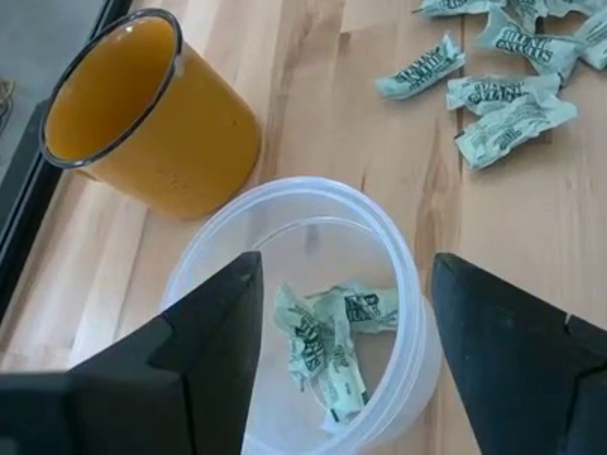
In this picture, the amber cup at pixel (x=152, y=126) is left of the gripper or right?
left
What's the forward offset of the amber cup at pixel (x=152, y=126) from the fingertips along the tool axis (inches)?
approximately 6.1 inches
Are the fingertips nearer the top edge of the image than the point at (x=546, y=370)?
yes
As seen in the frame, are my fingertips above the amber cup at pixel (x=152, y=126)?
no
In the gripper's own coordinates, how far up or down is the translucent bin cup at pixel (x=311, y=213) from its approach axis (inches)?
down: 0.9 inches
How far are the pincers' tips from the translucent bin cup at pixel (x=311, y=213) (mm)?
approximately 90 millimetres
